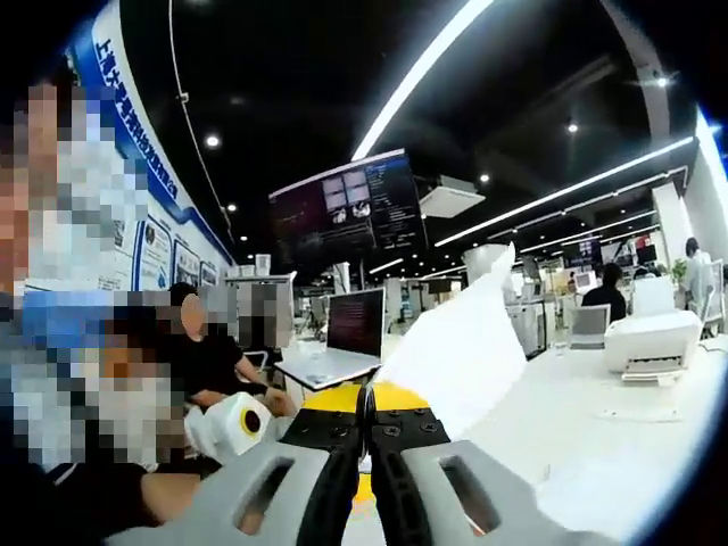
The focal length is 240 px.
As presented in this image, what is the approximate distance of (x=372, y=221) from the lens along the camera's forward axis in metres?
0.799

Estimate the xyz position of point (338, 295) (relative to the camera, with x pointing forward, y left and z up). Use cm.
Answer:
(95.6, 10.4, -7.4)

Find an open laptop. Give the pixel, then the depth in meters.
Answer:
[355, 324], 0.829 meters

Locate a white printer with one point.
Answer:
[666,336]

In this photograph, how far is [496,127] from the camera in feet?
6.748

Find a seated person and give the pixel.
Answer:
[205, 364]

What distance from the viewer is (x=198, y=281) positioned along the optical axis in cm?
267.1

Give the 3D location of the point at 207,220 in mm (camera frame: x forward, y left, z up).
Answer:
(3035, 2405, 871)

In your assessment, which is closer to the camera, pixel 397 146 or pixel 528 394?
pixel 528 394

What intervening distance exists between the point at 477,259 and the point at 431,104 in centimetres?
517.2

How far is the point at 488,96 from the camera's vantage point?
5.322 ft

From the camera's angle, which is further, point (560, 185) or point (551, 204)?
point (551, 204)

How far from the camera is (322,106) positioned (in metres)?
1.844

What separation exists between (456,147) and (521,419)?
9.633 feet

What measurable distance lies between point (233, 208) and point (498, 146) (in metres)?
3.998

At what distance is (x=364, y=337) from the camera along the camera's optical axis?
0.778 metres

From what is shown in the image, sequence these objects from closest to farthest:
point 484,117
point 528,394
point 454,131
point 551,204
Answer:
point 528,394
point 484,117
point 454,131
point 551,204

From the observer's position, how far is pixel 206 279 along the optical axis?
3.020 metres

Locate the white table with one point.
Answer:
(614, 449)

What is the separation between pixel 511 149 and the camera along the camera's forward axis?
7.792 ft

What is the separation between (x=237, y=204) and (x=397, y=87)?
306.5cm

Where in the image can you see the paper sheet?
(455, 347)
